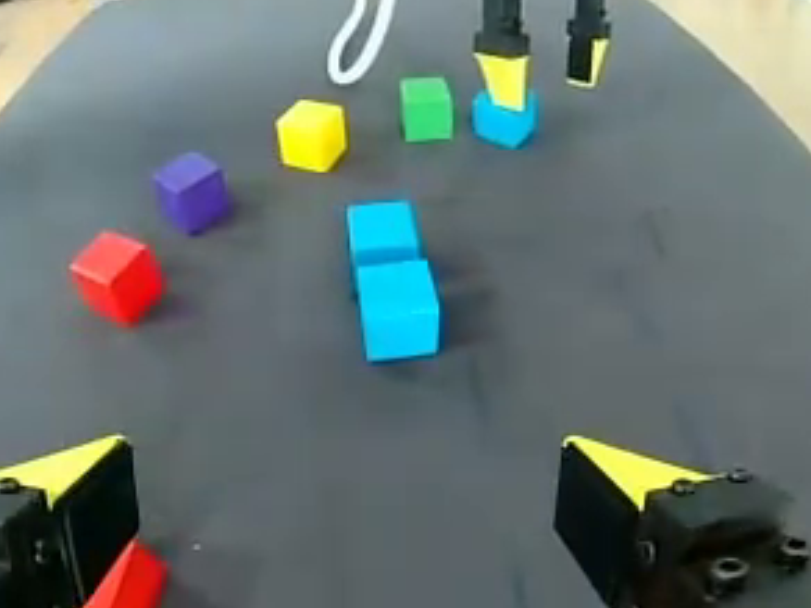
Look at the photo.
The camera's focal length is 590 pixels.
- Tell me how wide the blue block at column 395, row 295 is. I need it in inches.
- Probably around 1.2 inches.
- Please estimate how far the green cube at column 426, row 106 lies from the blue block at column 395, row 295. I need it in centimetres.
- That's roughly 16.4 centimetres.
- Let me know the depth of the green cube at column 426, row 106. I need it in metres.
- The green cube at column 426, row 106 sits about 0.359 metres away.
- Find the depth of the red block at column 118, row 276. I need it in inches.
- The red block at column 118, row 276 sits about 9.9 inches away.
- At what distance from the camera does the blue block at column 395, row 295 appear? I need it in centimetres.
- Its depth is about 23.6 centimetres.
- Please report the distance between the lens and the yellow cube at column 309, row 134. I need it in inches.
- About 13.3 inches from the camera.
